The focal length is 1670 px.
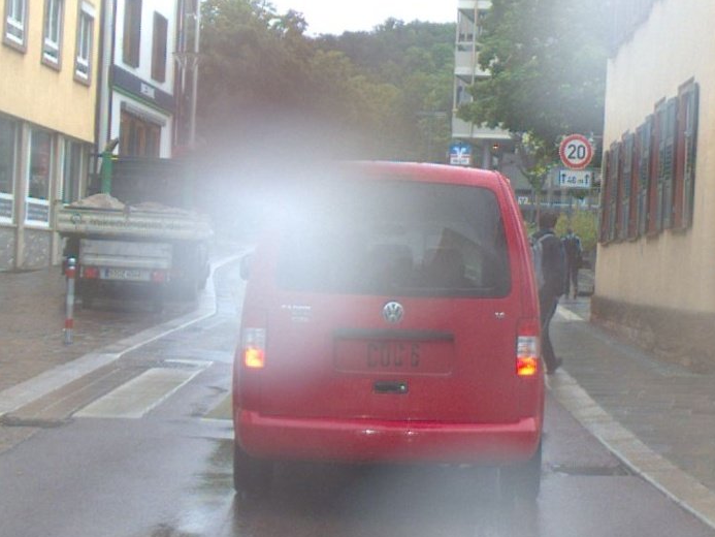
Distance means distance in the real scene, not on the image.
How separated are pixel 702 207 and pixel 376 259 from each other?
1048 centimetres

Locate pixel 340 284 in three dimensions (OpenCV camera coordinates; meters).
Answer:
(-0.09, 0.08, 8.64)

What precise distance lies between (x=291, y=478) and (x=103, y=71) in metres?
34.9

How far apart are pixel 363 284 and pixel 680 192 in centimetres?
1220

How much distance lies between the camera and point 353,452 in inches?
334

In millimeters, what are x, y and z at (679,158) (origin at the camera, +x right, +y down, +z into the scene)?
(3920, -1277, 20054)

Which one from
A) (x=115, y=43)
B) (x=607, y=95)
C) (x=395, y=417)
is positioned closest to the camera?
(x=395, y=417)

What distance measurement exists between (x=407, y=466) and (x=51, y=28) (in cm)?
3033

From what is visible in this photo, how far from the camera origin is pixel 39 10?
36.1 m

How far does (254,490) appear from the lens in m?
8.62

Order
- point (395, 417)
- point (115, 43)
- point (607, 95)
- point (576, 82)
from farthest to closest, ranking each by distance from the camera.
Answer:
point (115, 43) > point (576, 82) > point (607, 95) > point (395, 417)

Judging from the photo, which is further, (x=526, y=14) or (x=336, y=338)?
(x=526, y=14)

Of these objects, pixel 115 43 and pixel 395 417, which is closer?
pixel 395 417

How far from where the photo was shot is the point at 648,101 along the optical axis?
23.7 m

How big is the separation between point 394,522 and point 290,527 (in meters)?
0.53

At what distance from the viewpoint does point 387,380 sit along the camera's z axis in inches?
339

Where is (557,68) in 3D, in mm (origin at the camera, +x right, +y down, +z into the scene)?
(4166, -3951, 34382)

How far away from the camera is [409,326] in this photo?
8.53m

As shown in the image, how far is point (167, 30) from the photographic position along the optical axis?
4930 centimetres

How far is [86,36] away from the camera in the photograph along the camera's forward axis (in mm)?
40890

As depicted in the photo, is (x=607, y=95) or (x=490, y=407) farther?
(x=607, y=95)

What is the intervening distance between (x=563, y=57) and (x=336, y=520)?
1083 inches

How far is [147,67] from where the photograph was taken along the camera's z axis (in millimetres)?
46675
